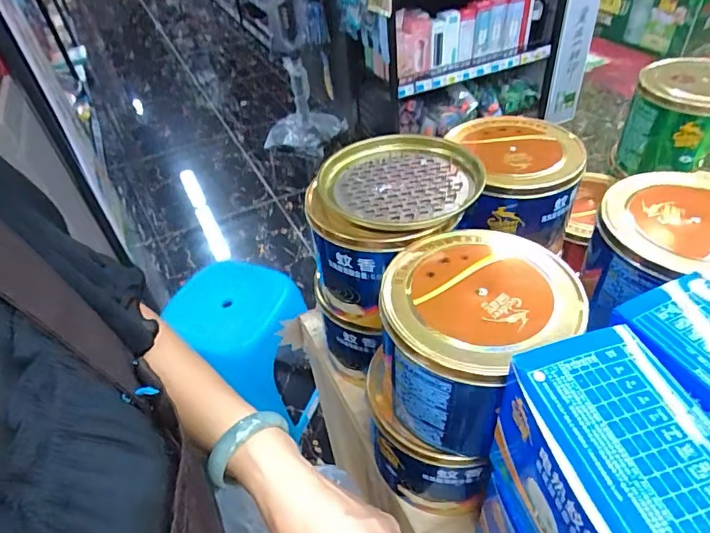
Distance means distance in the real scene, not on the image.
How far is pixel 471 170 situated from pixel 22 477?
1.236ft

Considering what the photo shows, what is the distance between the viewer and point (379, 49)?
2152mm

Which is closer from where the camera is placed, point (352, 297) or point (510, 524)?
point (510, 524)

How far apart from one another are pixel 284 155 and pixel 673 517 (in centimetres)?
268.9

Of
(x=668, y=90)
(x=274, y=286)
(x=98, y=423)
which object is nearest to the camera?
(x=98, y=423)

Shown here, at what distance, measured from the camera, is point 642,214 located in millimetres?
386

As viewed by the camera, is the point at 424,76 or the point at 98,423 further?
the point at 424,76

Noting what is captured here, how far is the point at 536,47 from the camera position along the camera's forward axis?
6.665 ft

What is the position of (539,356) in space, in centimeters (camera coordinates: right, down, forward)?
(10.1, 4.9, 25.9)

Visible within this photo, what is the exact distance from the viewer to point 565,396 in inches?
9.41

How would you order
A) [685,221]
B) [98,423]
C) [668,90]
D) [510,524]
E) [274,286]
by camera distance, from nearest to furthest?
[98,423] → [510,524] → [685,221] → [668,90] → [274,286]

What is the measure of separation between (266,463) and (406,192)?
24.4cm

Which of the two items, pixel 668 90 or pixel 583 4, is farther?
pixel 583 4

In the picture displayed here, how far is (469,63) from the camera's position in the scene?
201.8 cm

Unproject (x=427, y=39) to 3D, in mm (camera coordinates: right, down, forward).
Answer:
(286, -884, 1892)

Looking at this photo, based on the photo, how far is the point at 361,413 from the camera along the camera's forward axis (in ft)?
1.654

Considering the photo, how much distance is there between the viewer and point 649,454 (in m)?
0.211

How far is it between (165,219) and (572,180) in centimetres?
222.8

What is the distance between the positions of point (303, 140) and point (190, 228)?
0.785m

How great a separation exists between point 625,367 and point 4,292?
0.279 m

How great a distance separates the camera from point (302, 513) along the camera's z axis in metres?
0.281

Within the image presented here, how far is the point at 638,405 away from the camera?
0.756 ft

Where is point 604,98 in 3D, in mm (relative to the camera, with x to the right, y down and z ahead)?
(1196, -805, 2290)
